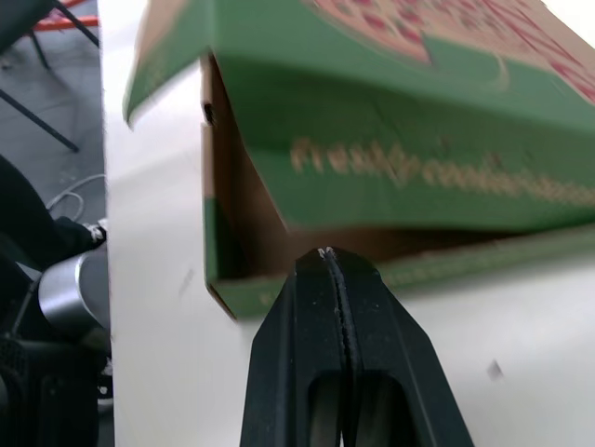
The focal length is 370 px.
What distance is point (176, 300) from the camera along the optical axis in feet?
0.675

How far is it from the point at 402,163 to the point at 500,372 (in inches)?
4.39

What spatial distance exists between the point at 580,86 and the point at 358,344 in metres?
0.160

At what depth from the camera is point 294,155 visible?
9.1 centimetres

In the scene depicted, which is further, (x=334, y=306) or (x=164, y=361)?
(x=164, y=361)

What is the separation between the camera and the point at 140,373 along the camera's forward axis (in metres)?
0.187

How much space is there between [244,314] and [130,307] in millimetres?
79

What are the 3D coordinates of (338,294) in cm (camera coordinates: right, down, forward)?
(0.8, 1.3, 7.0)

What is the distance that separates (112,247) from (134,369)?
88mm

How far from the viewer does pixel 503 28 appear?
17.2cm

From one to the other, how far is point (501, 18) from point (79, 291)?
0.376m

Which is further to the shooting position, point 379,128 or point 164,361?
point 164,361

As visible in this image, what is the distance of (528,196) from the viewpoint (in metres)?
0.137

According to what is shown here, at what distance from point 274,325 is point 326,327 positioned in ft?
0.034

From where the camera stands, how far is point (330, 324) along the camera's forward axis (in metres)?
0.063

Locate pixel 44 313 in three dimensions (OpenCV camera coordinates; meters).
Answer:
(-0.233, 0.080, 0.328)

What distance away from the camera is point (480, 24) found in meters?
0.162

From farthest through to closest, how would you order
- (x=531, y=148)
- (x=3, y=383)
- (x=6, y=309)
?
(x=6, y=309) > (x=3, y=383) > (x=531, y=148)

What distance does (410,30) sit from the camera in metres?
0.120

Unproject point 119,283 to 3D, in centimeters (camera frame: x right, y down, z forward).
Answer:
(-11.1, 3.6, 22.3)

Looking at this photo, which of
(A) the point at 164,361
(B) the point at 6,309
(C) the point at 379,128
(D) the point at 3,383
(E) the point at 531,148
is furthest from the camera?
(B) the point at 6,309

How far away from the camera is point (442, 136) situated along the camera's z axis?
0.337ft

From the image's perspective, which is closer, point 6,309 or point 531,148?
point 531,148
